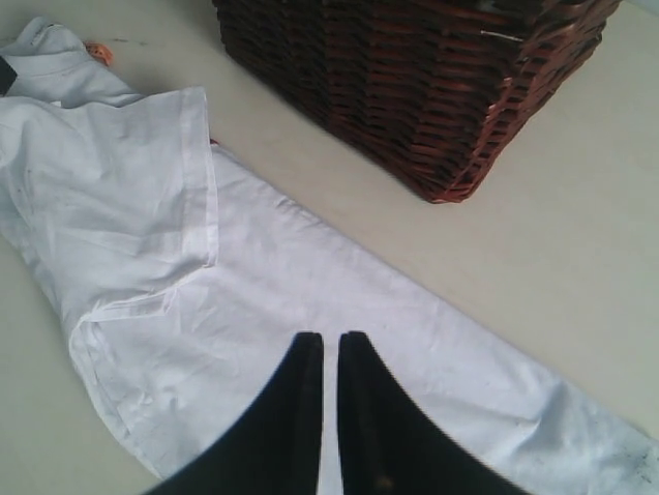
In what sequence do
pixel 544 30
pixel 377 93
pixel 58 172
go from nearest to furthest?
pixel 544 30
pixel 377 93
pixel 58 172

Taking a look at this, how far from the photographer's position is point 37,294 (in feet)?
1.370

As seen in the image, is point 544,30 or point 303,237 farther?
point 303,237

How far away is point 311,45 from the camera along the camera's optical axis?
35.7cm

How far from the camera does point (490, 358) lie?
369 mm

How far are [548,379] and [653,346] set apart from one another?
82mm

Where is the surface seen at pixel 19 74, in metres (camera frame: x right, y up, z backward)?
(-0.281, 0.157, -0.460)

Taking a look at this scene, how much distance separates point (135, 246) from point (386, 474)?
1.217ft

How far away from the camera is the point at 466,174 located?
37.9cm

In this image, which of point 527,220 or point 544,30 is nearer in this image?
point 544,30

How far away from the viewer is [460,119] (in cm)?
31.6

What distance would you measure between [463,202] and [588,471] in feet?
0.684

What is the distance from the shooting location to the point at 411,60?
0.297 m

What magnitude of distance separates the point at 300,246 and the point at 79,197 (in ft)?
0.605

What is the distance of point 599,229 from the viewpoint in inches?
16.06

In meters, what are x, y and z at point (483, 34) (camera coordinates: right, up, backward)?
(0.076, 0.105, -0.249)

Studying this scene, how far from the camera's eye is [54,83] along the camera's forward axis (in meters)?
0.463

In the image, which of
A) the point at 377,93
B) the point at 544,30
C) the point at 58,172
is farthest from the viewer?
the point at 58,172

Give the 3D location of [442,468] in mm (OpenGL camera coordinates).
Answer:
(15, -29, -68)

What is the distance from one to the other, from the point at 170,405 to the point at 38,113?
0.873 ft

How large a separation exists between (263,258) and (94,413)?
16.5cm

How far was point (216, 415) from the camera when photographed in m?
0.364
